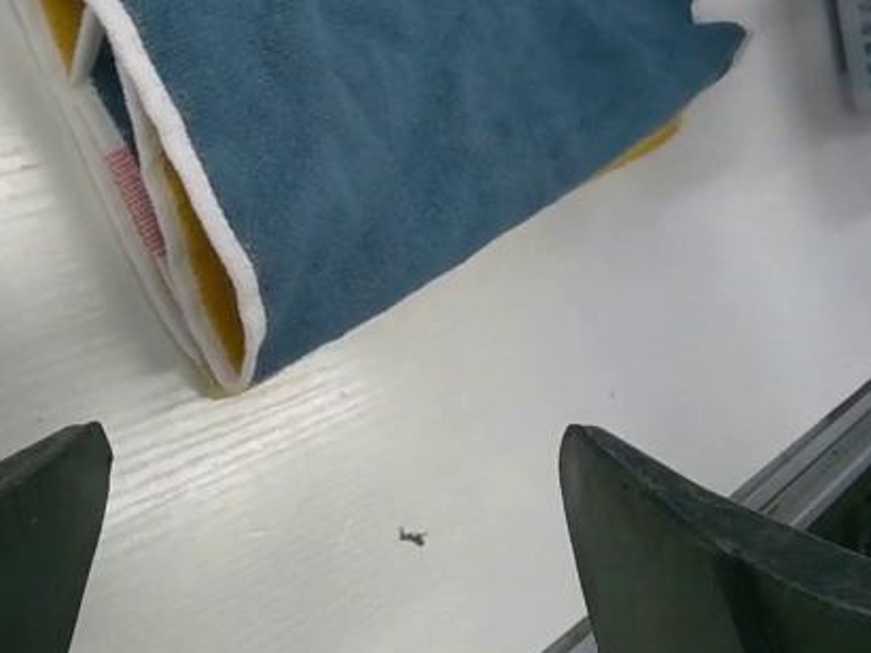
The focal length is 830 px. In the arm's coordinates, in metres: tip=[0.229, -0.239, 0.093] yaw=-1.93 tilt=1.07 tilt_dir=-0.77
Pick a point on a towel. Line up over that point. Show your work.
Towel: pixel (333, 54)
Going straight down, the gripper lands at: (149, 425)
Gap right in the image ≈ 0.039 m
Gap up in the image ≈ 0.100 m
Image right, in the arm's axes = (cos(yaw), sin(yaw)) = (cos(-1.93), sin(-1.93)) = (-0.352, -0.936)
Image up, in the arm's axes = (-sin(yaw), cos(yaw)) = (0.936, -0.352)
Move = gap right * image right + gap up * image up = 0.039 * (-0.352, -0.936) + 0.100 * (0.936, -0.352) = (0.080, -0.072) m
Goal = tip + move = (0.229, -0.239) + (0.080, -0.072) = (0.309, -0.311) m
Distance to move = sqrt(0.080^2 + (-0.072)^2) = 0.108 m
Lined up before moving (within 0.02 m)? 0.108 >= 0.02, so no
